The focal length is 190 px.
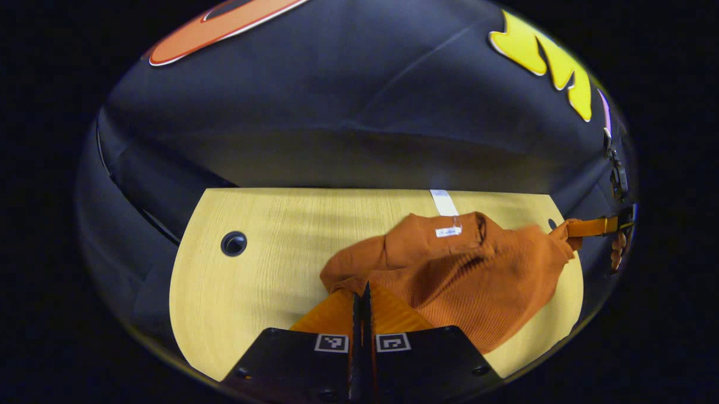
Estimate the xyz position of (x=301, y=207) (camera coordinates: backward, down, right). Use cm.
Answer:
(-32.5, 1.2, -10.4)

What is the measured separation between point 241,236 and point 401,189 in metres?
0.318

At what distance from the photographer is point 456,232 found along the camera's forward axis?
29.5 cm

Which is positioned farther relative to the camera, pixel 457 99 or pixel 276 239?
pixel 276 239

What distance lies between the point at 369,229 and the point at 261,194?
0.220 meters

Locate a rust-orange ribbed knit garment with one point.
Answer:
(478, 278)

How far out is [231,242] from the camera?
0.266 metres

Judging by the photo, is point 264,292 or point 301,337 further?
point 264,292

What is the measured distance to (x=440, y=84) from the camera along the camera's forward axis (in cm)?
13.5

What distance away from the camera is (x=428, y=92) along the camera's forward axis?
0.489 ft

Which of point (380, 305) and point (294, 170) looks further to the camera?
point (294, 170)

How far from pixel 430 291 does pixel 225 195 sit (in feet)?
1.356

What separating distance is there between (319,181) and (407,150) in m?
0.170

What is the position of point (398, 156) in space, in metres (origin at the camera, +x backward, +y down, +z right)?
(-0.264, -0.076, 0.057)

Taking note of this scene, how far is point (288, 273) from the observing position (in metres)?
0.251

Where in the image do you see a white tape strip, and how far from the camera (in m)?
[443, 200], 0.360 m

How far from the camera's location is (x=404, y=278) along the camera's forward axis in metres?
0.211

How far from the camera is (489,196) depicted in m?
0.389

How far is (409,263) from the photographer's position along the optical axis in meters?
0.250

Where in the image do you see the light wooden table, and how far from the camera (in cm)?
[265, 273], 24.4 cm
